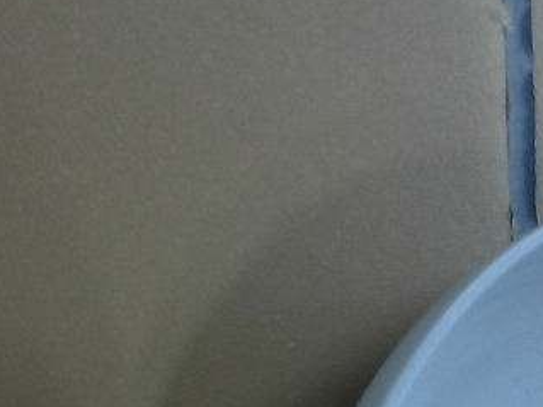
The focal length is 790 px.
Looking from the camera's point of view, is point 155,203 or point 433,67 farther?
point 433,67

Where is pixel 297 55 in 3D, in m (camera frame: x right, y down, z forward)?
(0.005, -0.031, 0.173)

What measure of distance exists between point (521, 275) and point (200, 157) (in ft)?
0.268

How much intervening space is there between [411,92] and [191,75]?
5.6 cm

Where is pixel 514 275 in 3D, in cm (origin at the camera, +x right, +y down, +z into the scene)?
(5.6, 1.7, 18.5)

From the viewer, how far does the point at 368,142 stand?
0.181 m

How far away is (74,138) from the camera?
146mm

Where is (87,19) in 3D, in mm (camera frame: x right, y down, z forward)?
(-34, -34, 149)

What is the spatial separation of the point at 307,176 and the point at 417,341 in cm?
4.4

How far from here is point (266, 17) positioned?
0.556 feet

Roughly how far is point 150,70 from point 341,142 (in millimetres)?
46

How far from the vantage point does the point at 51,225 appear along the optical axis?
143 millimetres

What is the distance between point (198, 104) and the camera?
0.160 m

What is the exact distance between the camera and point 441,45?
19.4 centimetres

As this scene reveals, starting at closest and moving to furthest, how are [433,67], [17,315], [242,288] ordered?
[17,315] < [242,288] < [433,67]

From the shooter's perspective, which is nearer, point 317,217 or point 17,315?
point 17,315

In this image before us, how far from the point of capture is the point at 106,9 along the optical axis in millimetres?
151

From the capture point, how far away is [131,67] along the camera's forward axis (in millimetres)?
153

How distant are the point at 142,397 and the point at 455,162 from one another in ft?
0.310

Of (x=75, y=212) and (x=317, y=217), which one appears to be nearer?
(x=75, y=212)

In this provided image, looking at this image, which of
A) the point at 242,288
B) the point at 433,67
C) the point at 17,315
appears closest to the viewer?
the point at 17,315

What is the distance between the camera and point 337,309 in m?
0.173
